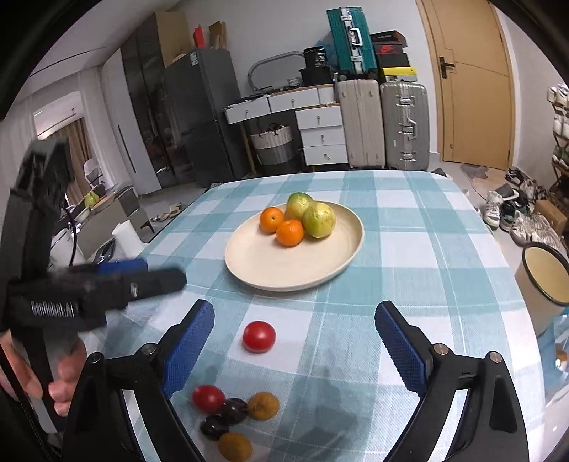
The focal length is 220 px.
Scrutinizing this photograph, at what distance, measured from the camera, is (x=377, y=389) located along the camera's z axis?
0.553 feet

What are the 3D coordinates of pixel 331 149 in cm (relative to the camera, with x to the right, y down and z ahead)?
(34.6, -90.6, 189.0)

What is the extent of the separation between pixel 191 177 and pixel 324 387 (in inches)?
120.11

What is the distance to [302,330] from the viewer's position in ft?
0.786

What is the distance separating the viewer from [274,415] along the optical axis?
0.157 meters

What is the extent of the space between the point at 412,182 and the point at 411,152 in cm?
152.8

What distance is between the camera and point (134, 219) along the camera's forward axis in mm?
1505

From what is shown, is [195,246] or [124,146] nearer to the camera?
[195,246]

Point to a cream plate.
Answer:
(270, 263)

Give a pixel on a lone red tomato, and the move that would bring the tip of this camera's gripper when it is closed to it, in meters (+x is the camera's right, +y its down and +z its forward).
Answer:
[259, 337], offset (-0.038, 0.058, 0.082)

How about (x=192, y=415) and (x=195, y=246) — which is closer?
(x=192, y=415)

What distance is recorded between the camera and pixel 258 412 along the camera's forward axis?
14.8cm

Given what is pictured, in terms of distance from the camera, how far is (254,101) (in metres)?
1.736

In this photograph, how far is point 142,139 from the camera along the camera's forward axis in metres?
2.384

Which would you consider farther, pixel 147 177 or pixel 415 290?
pixel 147 177

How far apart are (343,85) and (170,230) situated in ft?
5.826

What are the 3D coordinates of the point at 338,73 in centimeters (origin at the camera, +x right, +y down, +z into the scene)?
(39.2, -155.0, 147.9)

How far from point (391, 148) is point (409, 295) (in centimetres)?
185.4

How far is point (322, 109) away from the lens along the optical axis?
5.438 ft

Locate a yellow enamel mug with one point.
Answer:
(544,274)
